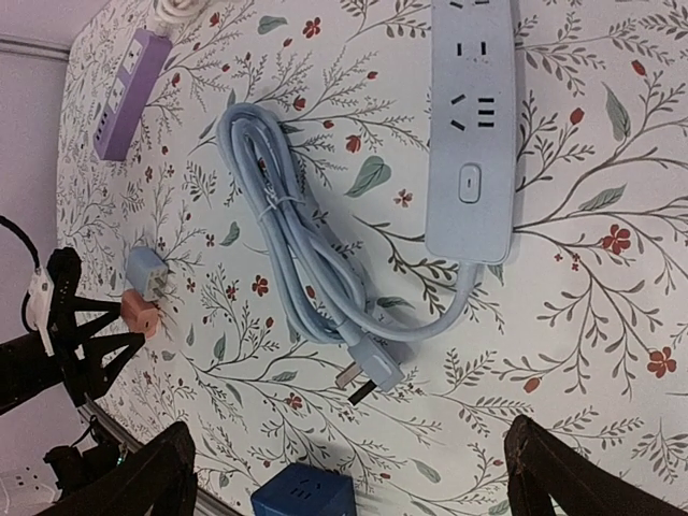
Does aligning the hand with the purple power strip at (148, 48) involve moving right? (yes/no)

No

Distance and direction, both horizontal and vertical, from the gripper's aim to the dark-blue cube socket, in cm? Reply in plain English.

It needs 3.2 centimeters left and 17.7 centimeters down.

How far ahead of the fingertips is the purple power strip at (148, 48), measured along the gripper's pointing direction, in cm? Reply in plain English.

30.3 centimeters from the fingertips.

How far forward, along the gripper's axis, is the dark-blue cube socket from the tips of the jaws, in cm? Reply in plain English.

I'd say 8.2 centimeters.

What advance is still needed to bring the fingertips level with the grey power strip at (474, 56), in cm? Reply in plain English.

Approximately 12.2 centimeters.

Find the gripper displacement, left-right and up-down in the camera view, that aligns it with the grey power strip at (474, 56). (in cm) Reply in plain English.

6.4 centimeters right and 11.2 centimeters up to line up with the grey power strip at (474, 56).

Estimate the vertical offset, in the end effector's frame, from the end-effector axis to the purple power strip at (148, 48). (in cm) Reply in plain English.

15.6 centimeters up.

